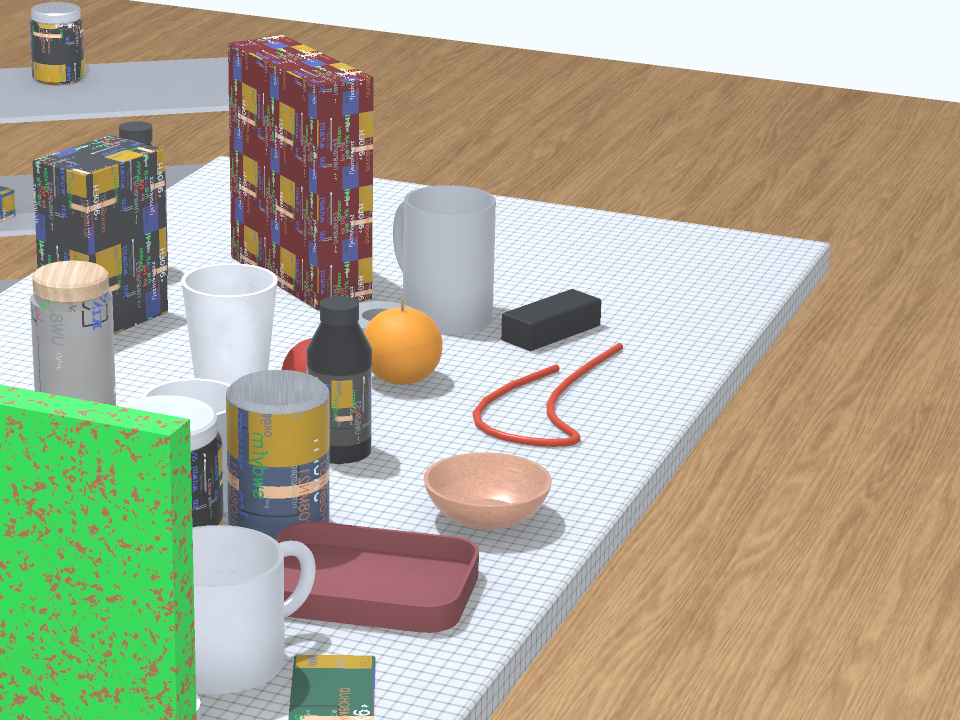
How far from the camera would you say the jar @ (73, 331) is (m)? Number only.
1.93
How far from the camera would you say the can @ (277, 450) is (m)? Number only.
1.81
How far from the camera would you say the tray @ (382, 576) is (m)? Number only.
1.80
How far from the camera would you say the spot at (392, 34) is (m)? Number only.
6.76
How far from the camera would you say the spot at (427, 636) is (m)? Number only.
1.73
How far from the camera would you say the bottle @ (344, 377) is (m)? Number only.
1.95
